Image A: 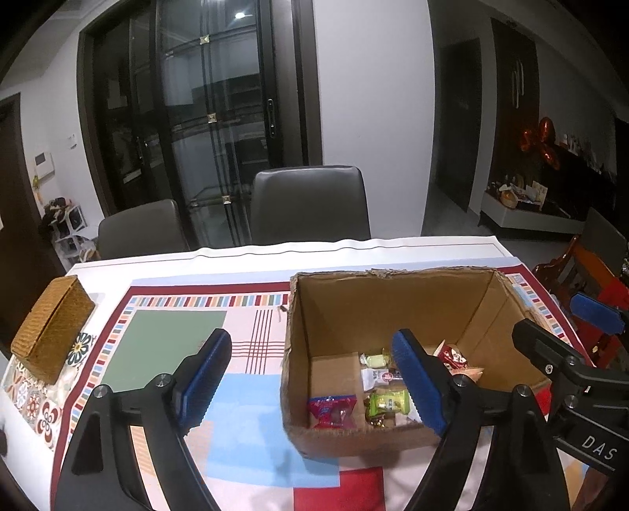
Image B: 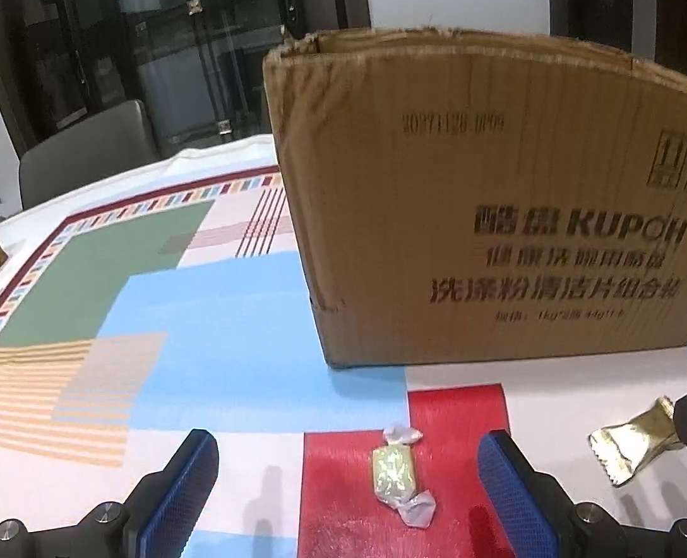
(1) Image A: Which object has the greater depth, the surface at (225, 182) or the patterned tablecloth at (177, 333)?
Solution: the surface at (225, 182)
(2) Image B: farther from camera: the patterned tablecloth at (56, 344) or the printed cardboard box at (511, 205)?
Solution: the patterned tablecloth
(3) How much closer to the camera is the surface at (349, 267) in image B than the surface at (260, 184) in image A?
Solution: 607 millimetres
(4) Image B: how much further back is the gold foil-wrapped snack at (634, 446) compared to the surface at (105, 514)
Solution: 69 millimetres
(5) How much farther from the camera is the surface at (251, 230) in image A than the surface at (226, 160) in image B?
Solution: 293 millimetres
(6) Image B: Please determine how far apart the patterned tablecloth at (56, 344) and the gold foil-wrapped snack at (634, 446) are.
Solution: 391 millimetres
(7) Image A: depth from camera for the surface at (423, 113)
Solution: 948 millimetres
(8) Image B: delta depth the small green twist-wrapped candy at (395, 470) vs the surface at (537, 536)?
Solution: 81 millimetres
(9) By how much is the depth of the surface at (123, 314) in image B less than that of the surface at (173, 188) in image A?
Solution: 1023 millimetres
